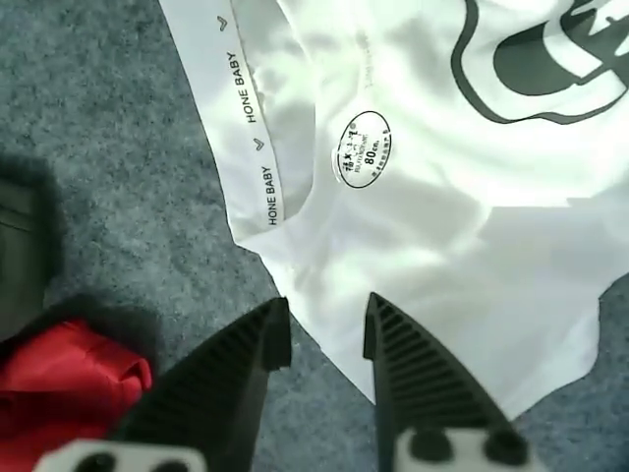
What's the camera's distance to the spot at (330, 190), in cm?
19.7 cm

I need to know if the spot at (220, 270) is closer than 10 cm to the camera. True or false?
false

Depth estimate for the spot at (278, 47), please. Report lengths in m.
0.182 m

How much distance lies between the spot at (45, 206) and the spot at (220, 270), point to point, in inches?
3.3 in

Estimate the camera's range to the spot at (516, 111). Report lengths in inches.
7.3 in

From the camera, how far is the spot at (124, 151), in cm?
19.7 cm

